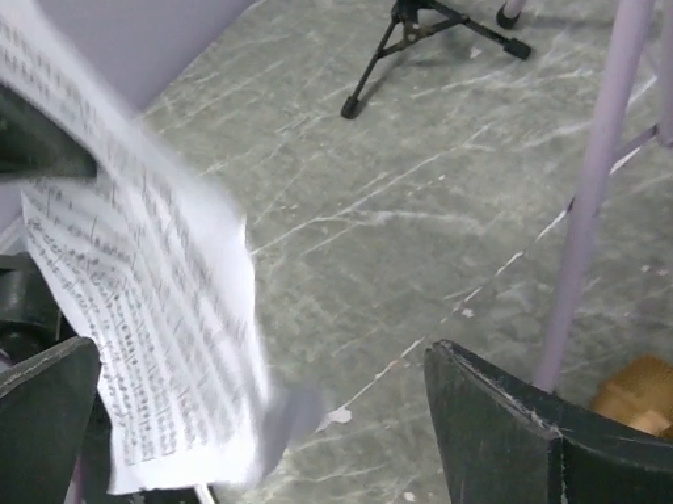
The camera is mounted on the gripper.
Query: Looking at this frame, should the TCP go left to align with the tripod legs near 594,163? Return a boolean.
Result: false
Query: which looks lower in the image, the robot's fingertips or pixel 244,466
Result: pixel 244,466
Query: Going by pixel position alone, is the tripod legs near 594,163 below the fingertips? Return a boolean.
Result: false
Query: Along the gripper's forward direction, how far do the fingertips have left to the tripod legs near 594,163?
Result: 13.9 cm
